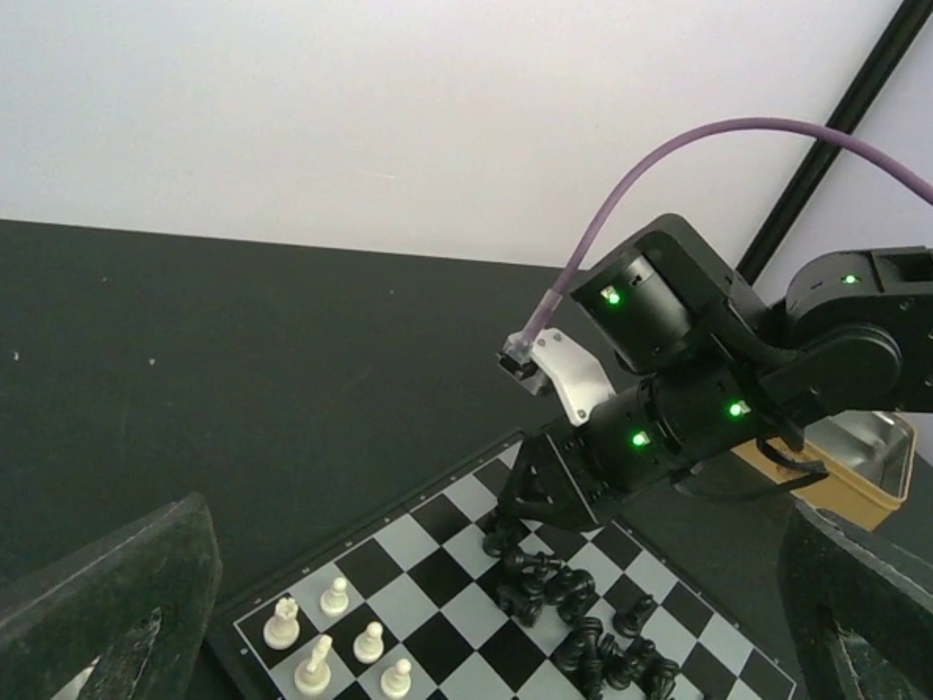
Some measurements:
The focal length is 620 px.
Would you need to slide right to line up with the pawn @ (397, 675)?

No

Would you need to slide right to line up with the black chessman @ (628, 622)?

Yes

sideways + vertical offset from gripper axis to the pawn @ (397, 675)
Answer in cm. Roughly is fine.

The in-plane displacement from the gripper axis to the pawn @ (397, 675) amounts to 5cm left and 23cm down.

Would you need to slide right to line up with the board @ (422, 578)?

No

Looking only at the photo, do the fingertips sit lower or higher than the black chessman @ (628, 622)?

In the photo, the fingertips appear higher than the black chessman @ (628, 622).

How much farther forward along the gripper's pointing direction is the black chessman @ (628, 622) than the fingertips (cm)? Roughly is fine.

21cm forward.

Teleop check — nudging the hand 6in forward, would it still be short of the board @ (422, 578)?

Yes

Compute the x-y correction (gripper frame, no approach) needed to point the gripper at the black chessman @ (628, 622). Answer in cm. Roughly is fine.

Move 8cm right and 27cm down.

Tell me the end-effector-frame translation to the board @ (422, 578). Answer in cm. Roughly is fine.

The gripper should go 5cm left, 23cm down and 20cm forward.

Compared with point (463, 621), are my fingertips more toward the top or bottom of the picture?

The fingertips are nearer the top of the picture than point (463, 621).

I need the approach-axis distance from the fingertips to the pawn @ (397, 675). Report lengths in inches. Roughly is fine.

Close to 5in.

